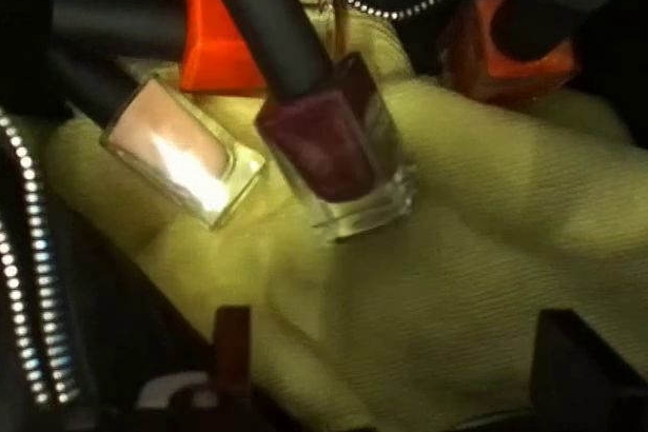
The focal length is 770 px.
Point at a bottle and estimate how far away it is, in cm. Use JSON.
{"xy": [163, 138], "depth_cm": 22.3}
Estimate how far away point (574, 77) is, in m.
0.225
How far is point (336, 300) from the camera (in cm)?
22.7
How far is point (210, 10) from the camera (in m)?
0.200
